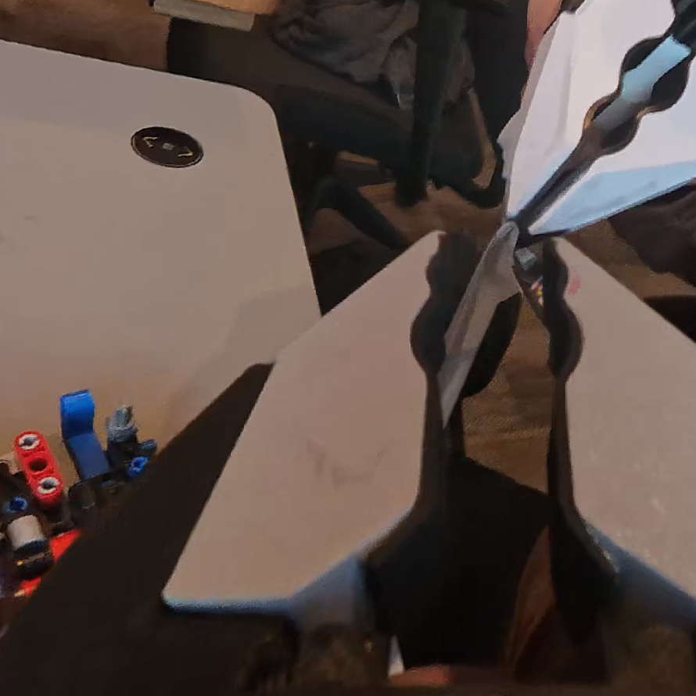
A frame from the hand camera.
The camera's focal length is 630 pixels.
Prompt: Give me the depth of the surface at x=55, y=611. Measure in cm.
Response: 7.4cm

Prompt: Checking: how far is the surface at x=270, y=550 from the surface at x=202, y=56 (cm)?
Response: 90.2cm

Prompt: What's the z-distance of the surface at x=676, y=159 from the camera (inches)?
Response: 6.2in

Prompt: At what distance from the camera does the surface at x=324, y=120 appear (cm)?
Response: 87.9cm

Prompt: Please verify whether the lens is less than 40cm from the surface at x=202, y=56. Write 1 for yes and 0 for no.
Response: 0

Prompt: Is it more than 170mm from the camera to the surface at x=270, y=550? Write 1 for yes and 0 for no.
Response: 0

